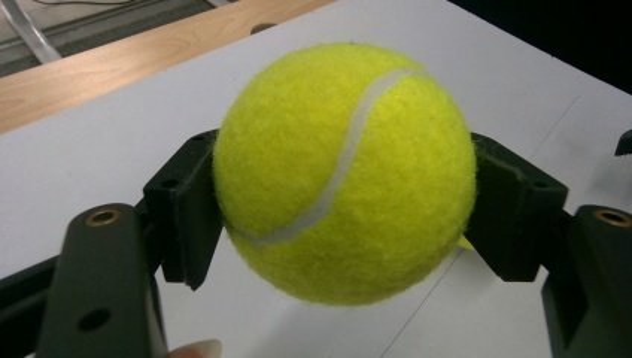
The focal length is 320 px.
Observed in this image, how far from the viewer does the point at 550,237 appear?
74 millimetres

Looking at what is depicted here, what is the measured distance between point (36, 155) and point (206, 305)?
17.5cm

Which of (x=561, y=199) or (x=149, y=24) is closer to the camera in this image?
(x=561, y=199)

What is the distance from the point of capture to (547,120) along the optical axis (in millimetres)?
341

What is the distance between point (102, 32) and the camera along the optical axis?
1.440 meters

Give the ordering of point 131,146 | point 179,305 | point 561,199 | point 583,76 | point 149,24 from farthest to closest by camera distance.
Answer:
point 149,24 → point 583,76 → point 131,146 → point 179,305 → point 561,199

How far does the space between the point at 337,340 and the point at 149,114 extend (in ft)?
0.760

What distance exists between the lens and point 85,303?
0.162ft

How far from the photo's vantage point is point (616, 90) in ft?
1.295

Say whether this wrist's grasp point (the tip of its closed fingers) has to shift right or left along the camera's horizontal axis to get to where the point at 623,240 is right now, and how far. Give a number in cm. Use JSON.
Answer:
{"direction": "right", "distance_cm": 5.4}

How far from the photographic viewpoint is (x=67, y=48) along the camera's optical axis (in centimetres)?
134.8

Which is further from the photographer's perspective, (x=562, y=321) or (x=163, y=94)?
(x=163, y=94)

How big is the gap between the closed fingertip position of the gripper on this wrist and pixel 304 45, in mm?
296

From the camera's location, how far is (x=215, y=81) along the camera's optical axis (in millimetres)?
310

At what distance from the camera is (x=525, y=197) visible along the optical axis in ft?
0.238

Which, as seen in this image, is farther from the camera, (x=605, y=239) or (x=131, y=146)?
(x=131, y=146)

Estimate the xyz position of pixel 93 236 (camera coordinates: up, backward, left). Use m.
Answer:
(-0.011, -0.064, 0.045)

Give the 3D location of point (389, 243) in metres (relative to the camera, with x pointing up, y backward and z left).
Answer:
(-0.011, -0.058, -0.013)

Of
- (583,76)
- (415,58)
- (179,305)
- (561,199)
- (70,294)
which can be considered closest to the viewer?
(70,294)

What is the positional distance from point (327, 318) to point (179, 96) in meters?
0.227

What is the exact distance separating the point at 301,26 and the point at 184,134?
8.35 inches

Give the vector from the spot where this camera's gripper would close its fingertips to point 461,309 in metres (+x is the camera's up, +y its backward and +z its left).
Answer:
(-0.090, -0.103, -0.091)

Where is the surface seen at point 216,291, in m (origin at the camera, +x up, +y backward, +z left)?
(-0.069, -0.198, 0.061)

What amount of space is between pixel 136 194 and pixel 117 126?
0.240 feet

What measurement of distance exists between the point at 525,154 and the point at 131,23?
69.16 inches

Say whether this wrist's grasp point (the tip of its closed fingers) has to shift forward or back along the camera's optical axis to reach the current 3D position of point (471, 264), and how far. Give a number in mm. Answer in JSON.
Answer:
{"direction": "forward", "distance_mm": 123}

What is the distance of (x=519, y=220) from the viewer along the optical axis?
0.075 metres
